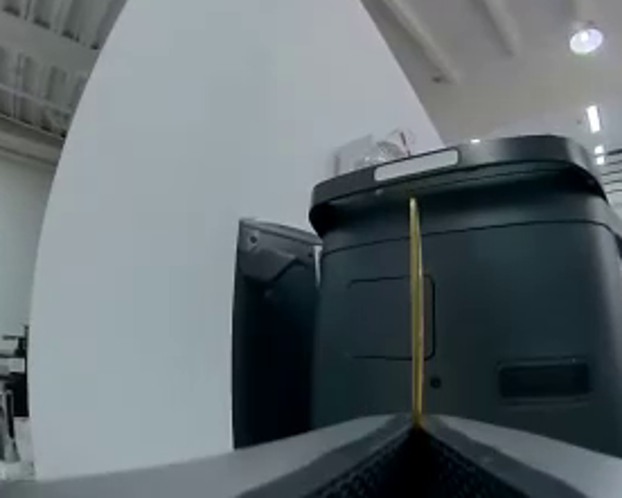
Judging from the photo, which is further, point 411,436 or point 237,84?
point 237,84

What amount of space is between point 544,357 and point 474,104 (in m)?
6.136

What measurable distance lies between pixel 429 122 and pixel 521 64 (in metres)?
3.405

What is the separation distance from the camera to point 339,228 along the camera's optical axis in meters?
0.616

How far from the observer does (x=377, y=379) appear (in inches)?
19.33

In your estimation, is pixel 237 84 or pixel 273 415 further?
pixel 273 415

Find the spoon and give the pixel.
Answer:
[413,334]

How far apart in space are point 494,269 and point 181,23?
57.6cm

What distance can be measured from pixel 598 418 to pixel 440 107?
6383mm

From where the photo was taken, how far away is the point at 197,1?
19.12 inches

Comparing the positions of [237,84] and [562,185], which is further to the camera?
[237,84]

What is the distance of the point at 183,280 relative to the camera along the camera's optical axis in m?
0.442

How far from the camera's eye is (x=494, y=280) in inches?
16.07

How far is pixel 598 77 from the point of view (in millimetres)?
3659

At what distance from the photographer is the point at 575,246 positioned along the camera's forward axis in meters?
0.358

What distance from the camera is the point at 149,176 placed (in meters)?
0.429

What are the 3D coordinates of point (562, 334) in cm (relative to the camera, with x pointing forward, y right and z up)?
(34.0, 30.8, -11.1)

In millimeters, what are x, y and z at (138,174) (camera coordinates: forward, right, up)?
(419, -213, 89)
